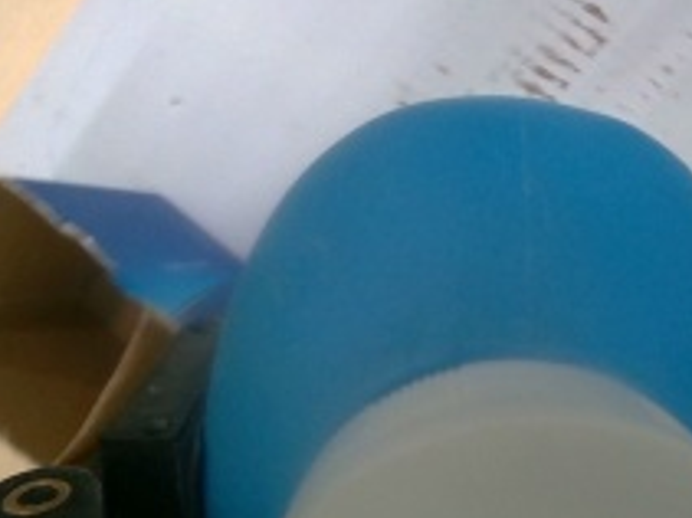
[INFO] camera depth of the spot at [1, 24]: 51.9 centimetres
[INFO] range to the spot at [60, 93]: 49.9 centimetres
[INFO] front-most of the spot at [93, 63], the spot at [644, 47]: the spot at [644, 47]
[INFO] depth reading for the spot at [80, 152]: 49.8 centimetres
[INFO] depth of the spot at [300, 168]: 46.9 centimetres
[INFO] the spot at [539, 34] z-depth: 43.4 centimetres
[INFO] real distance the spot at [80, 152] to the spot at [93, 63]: 5.9 centimetres
